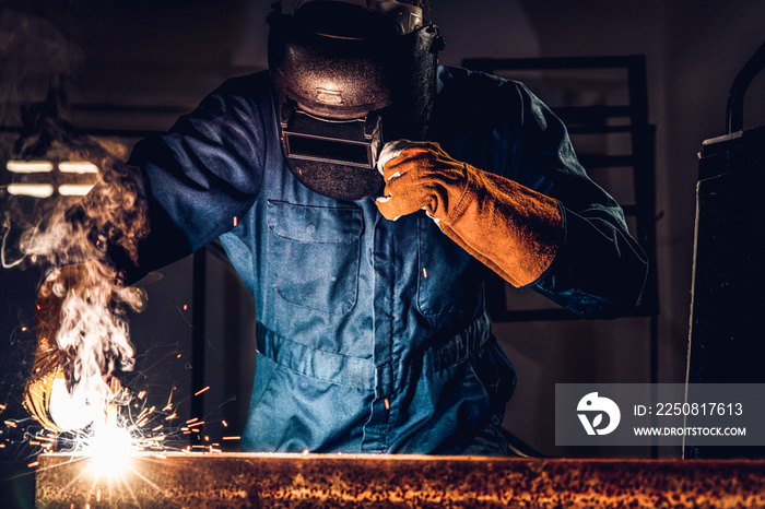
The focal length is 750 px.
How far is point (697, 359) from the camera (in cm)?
103.4
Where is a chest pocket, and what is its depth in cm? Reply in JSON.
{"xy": [315, 255], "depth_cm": 100.4}
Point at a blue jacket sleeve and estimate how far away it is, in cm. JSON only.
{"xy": [546, 170], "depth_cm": 101.5}
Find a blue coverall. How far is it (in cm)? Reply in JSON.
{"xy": [371, 272], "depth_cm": 99.3}
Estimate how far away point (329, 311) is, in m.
0.987
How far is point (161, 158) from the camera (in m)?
0.956
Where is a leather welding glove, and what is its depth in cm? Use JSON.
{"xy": [472, 210], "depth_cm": 86.1}
